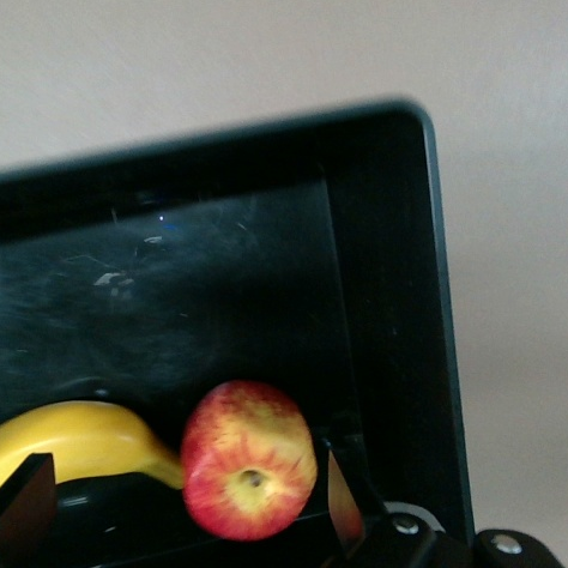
<question>Would turning the camera to the right make the banana drift toward the edge of the frame?</question>
<answer>yes</answer>
<question>Were the wrist camera rolled upside down about its lens axis, would the apple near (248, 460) show up to the right or left of the banana?</question>
<answer>left</answer>
